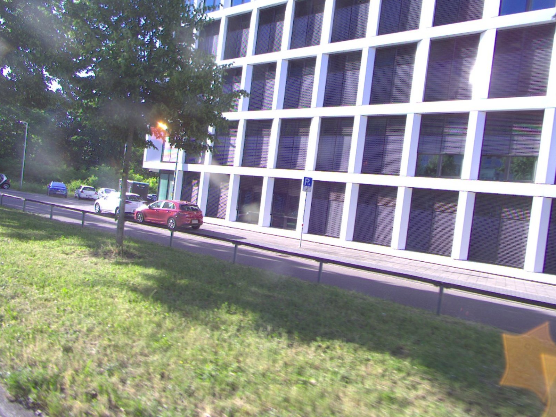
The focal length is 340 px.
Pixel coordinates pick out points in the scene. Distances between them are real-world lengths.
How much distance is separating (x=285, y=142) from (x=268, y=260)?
10.3 metres

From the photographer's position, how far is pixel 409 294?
865 cm

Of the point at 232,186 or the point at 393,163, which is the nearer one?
the point at 393,163

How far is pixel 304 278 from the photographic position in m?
8.99

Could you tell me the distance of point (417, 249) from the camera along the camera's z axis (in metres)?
15.9

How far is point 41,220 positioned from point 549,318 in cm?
1774

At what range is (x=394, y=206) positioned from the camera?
16597 millimetres

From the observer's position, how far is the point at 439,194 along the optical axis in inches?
612

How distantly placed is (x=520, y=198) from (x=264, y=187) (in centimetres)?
1289

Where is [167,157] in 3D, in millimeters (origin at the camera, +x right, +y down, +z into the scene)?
(-8319, -3717, 26357)

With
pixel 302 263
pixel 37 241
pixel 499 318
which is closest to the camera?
pixel 499 318

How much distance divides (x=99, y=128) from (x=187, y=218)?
10.3 m

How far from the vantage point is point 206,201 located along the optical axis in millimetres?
23756

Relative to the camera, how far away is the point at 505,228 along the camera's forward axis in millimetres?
14024

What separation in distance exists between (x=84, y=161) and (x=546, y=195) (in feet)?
291

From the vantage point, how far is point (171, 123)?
7.65 m

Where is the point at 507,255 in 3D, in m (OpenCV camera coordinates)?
(9.62, 1.88, 13.91)

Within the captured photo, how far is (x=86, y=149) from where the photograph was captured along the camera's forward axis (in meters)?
77.9

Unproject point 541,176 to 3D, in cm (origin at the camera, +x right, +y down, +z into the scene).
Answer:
(1049, -124, 1322)

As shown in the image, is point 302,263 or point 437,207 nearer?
point 302,263

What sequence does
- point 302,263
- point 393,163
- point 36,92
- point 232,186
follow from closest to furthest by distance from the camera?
point 302,263, point 36,92, point 393,163, point 232,186

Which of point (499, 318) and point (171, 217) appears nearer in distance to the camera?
point (499, 318)

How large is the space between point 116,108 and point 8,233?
16.5 feet
